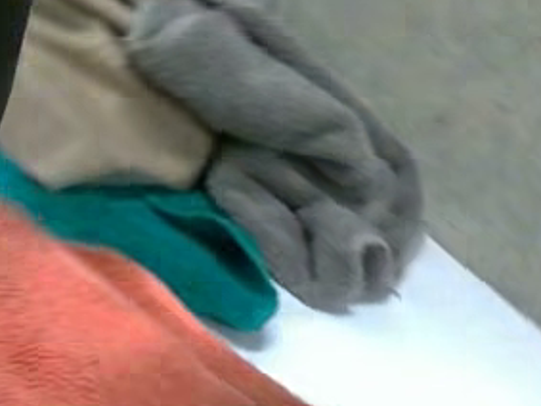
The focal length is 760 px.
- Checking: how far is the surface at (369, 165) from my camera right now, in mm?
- 474 mm
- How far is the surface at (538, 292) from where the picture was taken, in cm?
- 66.1 cm
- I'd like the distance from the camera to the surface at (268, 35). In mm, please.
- 479 mm
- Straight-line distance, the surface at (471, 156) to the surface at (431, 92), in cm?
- 8.0 cm
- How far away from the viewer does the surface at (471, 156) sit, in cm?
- 71.5 cm
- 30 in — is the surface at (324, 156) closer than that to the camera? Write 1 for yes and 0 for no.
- 1
